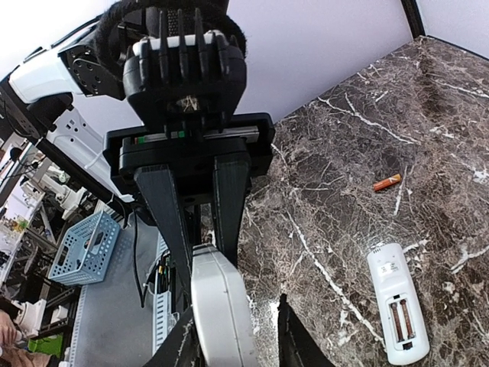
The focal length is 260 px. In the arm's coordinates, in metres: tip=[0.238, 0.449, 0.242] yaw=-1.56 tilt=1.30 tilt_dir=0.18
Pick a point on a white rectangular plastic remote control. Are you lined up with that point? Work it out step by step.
White rectangular plastic remote control: at (401, 316)
Going straight down, the gripper lands at: (347, 358)
Gap right in the picture ~ 0.069 m
Gap up in the picture ~ 0.025 m
Picture right, in the arm's axes = (cos(yaw), sin(yaw)) = (cos(-1.56), sin(-1.56)) = (0.011, -1.000)
Picture up, in the arm's axes = (-sin(yaw), cos(yaw)) = (1.000, 0.011)
Move = gap right * picture right + gap up * picture up = 0.069 * (0.011, -1.000) + 0.025 * (1.000, 0.011) = (0.026, -0.069) m
Goal = tip + move = (0.238, 0.449) + (0.026, -0.069) = (0.264, 0.380) m
Length of the move = sqrt(0.026**2 + (-0.069)**2) = 0.074 m
Lined up (within 0.02 m)? 0.074 >= 0.02, so no
